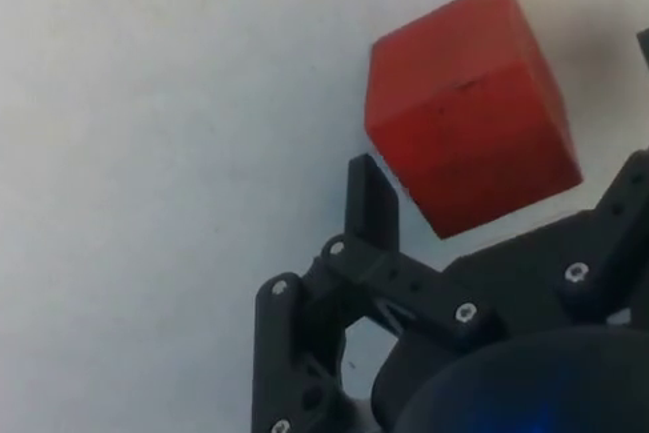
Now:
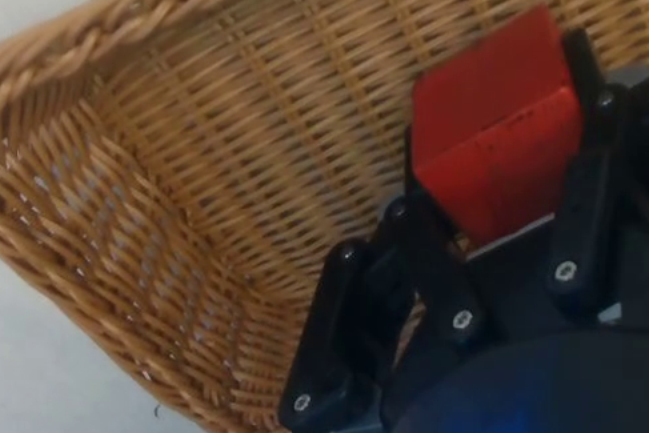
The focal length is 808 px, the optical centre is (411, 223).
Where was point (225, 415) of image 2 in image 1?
out of view
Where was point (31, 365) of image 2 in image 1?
out of view
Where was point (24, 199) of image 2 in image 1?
out of view
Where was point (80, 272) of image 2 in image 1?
out of view
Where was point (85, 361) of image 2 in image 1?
out of view
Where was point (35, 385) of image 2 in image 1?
out of view
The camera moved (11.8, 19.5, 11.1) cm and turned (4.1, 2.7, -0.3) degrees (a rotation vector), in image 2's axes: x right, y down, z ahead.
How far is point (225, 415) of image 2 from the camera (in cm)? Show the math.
Match in image 1: out of view, so can't triangulate
Depth ≈ 32.0 cm
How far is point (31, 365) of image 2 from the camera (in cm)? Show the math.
Match in image 1: out of view, so can't triangulate
Depth ≈ 38.3 cm
